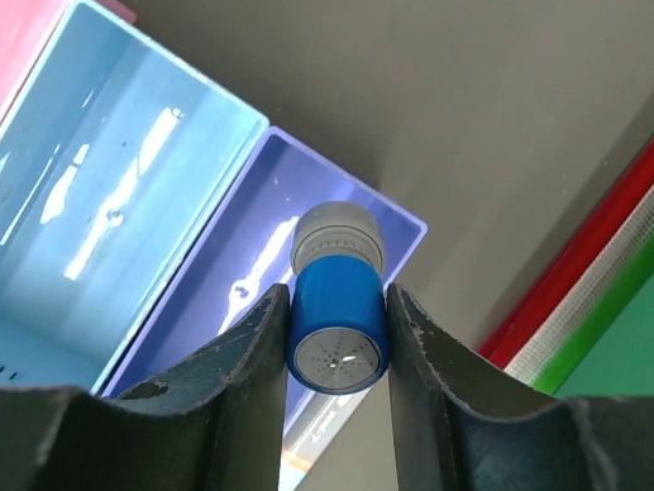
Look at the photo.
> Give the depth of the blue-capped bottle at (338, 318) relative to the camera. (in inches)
~4.8 inches
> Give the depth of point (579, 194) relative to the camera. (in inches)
~10.7 inches
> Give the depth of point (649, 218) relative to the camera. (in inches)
~10.4 inches
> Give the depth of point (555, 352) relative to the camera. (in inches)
~10.9 inches
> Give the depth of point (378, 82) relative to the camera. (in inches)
~9.7 inches
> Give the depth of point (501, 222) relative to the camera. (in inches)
~10.7 inches
